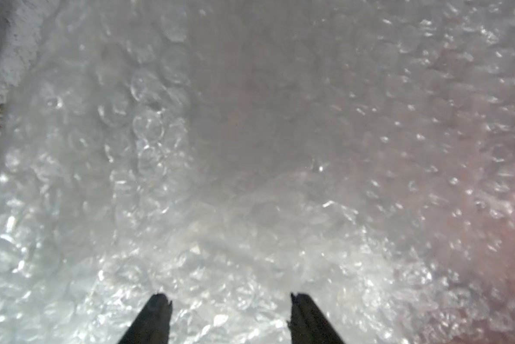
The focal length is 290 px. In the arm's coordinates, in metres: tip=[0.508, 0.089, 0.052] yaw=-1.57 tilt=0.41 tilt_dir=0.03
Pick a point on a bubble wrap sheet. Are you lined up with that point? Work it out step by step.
Bubble wrap sheet: pixel (309, 104)
Going straight down, the gripper lands at: (234, 265)
Offset right in the picture ≈ 0.031 m
Offset up in the picture ≈ 0.067 m
Picture right, in the arm's axes = (cos(yaw), sin(yaw)) = (cos(-1.57), sin(-1.57)) = (0.001, -1.000)
Picture up, in the arm's axes = (-sin(yaw), cos(yaw)) = (1.000, 0.001)
Move = offset right * picture right + offset up * picture up = 0.031 * (0.001, -1.000) + 0.067 * (1.000, 0.001) = (0.067, -0.031) m
Target = tip + move = (0.508, 0.089) + (0.067, -0.031) = (0.575, 0.058) m
Length of the move = sqrt(0.067^2 + (-0.031)^2) = 0.074 m
Lined up (within 0.02 m)? 0.074 >= 0.02, so no
